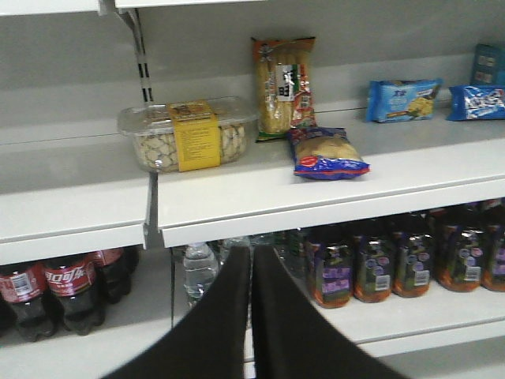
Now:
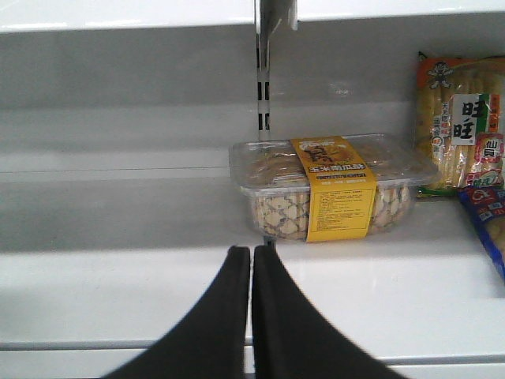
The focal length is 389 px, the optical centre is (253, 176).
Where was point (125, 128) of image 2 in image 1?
[31, 106]
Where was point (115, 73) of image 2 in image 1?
[18, 60]
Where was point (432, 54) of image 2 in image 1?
[260, 38]
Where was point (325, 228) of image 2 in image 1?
[189, 158]
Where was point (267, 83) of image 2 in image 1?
[145, 64]
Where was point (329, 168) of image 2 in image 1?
[187, 116]
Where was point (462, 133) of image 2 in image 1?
[285, 93]
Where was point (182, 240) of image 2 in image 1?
[86, 180]
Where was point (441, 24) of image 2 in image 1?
[264, 17]
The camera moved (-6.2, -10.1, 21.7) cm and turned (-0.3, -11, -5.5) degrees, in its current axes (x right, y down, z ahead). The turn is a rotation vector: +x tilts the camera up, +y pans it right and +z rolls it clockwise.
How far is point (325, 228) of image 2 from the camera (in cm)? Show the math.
Same point in image 1: (189, 158)
Lens distortion: small
With the camera's turn undone = (189, 158) rotated by (0.3, 11, 5.5) degrees = (266, 154)
Parallax in y = 154 - 228 = -74 px
Pixels from centre = 154 - 176 = -22 px
Depth = (focal length * move down - pixels from centre * move ahead) / parallax = (389 * (-10.1) - (-22) * 21.7) / (-74) = (-3928.9 - (-477.4)) / (-74) = -3451.5 / (-74) = 46.6 cm
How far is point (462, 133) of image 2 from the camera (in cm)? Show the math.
Same point in image 1: (285, 93)
Lens distortion: small
With the camera's turn undone = (285, 93) rotated by (0.3, 11, 5.5) degrees = (371, 95)
Parallax in x = 371 - 462 = -91 px
Pixels from centre = 371 - 253 = 118 px
Depth = (focal length * move right - pixels from centre * move ahead) / parallax = (389 * (-6.2) - 118 * 21.7) / (-91) = (-2411.8 - 2560.6) / (-91) = -4972.4 / (-91) = 54.6 cm
